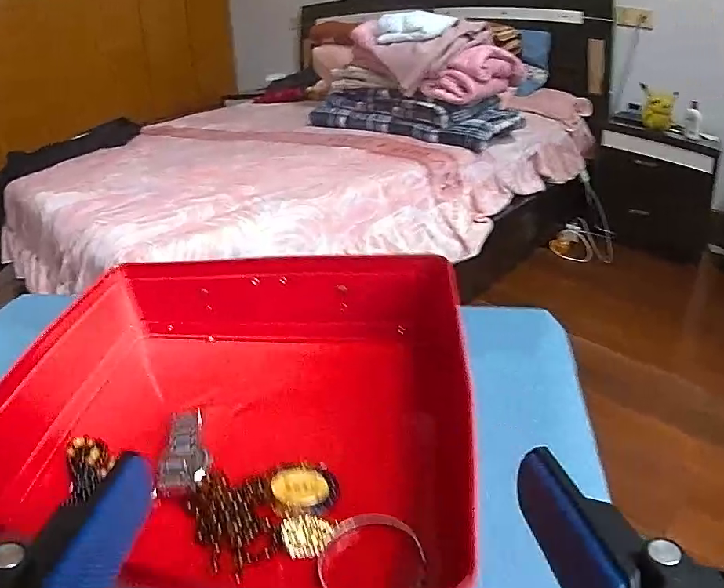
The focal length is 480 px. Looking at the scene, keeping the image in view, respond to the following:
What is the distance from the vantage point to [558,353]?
1.083ft

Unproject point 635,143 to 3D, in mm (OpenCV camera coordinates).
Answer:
(1024, -568, 1532)

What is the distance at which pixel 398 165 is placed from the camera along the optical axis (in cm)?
104.5

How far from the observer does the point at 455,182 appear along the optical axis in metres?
1.147

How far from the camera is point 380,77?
4.203ft

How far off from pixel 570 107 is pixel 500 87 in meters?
0.723

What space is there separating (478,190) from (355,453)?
1080 mm

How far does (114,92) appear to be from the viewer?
277.2cm

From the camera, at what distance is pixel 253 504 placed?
21.4 centimetres

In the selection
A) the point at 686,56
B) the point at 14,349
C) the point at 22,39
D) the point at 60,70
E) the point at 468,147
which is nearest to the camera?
the point at 14,349

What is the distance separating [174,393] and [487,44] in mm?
1246

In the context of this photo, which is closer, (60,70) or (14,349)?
(14,349)

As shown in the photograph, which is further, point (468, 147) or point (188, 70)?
point (188, 70)

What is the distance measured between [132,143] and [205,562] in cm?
176.4

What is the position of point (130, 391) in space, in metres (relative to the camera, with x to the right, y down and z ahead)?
(-0.162, 0.068, 0.306)

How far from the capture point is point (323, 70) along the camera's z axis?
172.0 cm

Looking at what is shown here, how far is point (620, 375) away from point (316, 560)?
1090mm

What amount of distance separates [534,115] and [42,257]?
1.696 meters

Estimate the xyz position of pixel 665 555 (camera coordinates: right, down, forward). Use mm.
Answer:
(53, 43, 61)

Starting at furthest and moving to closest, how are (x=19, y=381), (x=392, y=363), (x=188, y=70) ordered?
(x=188, y=70) > (x=392, y=363) > (x=19, y=381)

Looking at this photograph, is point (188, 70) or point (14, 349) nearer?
point (14, 349)

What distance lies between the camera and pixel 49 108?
8.053ft

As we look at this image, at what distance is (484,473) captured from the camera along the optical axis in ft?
0.783
